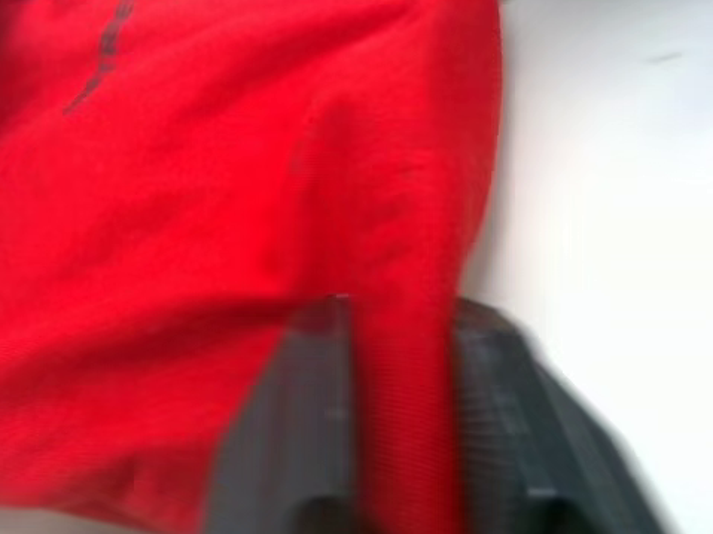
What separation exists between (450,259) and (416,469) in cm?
2.9

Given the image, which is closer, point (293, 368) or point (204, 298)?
point (293, 368)

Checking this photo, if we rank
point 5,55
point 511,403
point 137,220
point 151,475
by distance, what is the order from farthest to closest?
1. point 5,55
2. point 137,220
3. point 151,475
4. point 511,403

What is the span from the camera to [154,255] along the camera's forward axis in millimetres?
121

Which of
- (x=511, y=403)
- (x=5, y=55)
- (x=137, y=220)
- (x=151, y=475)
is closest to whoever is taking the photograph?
(x=511, y=403)

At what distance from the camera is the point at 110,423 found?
0.306ft

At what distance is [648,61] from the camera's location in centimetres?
12.6

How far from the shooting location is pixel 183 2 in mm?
161

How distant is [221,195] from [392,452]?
7.3 centimetres

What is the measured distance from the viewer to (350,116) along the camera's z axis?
0.101 m

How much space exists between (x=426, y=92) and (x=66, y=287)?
0.086 metres

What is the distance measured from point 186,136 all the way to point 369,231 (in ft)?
0.211

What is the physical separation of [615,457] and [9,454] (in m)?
0.091

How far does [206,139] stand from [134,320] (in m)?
0.049

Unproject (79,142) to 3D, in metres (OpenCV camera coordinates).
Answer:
(-0.068, -0.031, 0.140)

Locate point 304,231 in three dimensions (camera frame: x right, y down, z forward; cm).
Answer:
(-1.0, -0.6, 10.6)

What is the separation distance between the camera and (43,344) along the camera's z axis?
4.04 inches

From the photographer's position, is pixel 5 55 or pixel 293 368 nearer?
pixel 293 368

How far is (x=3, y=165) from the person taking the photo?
14.8 cm

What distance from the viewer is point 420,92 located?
3.93 inches

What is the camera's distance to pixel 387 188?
0.296 feet

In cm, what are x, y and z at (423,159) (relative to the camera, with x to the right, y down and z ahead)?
(1.0, -1.7, 9.2)

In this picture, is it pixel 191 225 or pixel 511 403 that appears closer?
pixel 511 403
